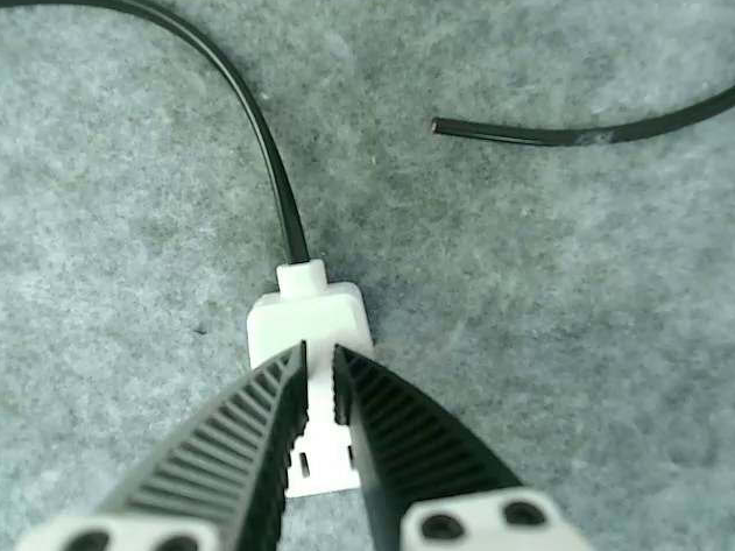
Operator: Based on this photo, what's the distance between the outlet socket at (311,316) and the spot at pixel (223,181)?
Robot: 3.7 cm
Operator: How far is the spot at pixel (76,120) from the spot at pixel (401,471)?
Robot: 10.1 cm
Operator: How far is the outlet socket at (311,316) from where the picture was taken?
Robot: 11.9 cm
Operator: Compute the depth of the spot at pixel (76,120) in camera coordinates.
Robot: 11.7 cm
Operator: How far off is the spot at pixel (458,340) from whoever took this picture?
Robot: 12.8 cm
